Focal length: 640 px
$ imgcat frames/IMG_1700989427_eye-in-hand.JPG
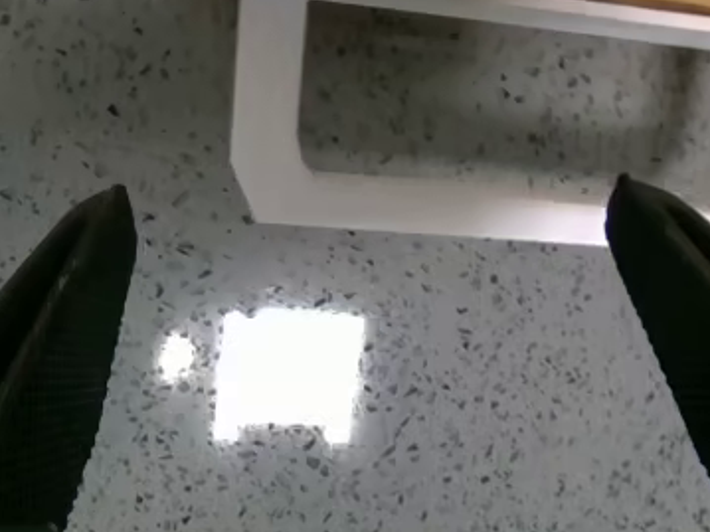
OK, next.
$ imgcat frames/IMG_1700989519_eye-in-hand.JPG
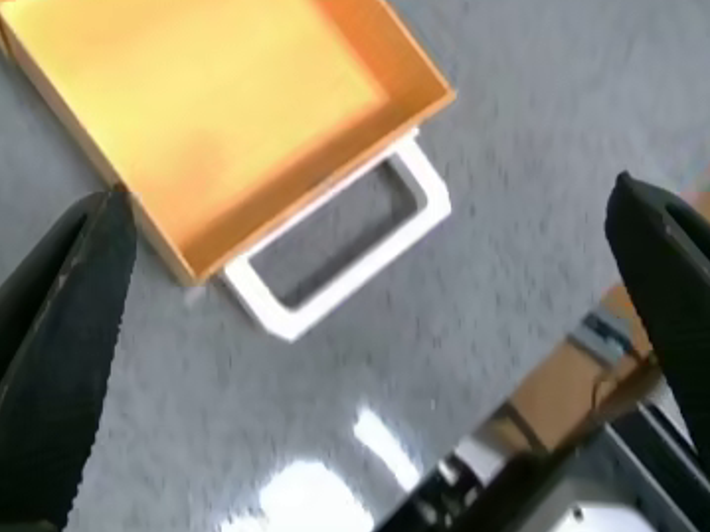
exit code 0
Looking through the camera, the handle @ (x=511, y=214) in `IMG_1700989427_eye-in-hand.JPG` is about 155mm away.
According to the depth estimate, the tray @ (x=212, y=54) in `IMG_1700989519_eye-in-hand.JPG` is 399mm from the camera.
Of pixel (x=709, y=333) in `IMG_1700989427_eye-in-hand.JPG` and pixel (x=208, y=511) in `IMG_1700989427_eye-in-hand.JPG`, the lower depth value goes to pixel (x=709, y=333) in `IMG_1700989427_eye-in-hand.JPG`.
